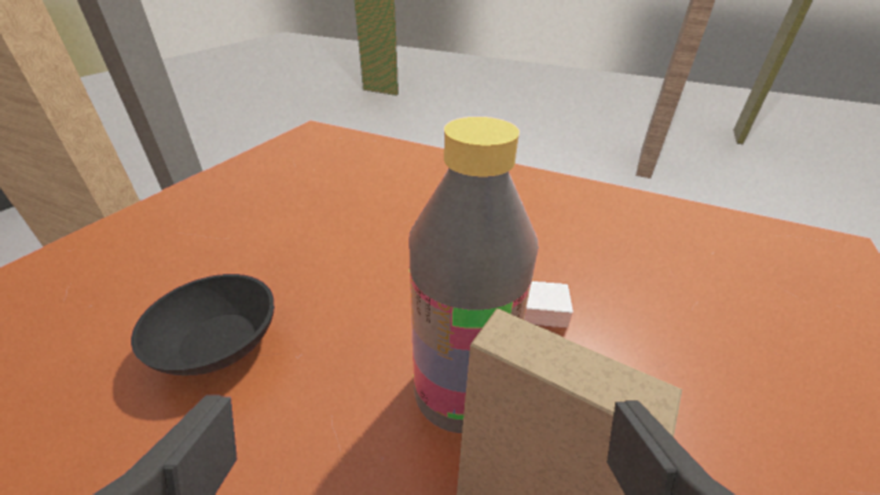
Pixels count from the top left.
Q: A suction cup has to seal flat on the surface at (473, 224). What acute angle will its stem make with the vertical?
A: roughly 63 deg
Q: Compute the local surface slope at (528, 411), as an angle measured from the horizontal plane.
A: roughly 90 deg
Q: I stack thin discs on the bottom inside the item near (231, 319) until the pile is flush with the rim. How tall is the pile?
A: roughly 2.5 cm
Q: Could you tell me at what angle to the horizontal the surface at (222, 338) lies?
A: roughly 0 deg
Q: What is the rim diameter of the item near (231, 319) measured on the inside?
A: roughly 8.2 cm
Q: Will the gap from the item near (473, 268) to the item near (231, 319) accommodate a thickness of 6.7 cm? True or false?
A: true
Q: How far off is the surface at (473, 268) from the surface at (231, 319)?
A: roughly 22.5 cm
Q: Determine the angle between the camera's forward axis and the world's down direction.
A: roughly 53 deg
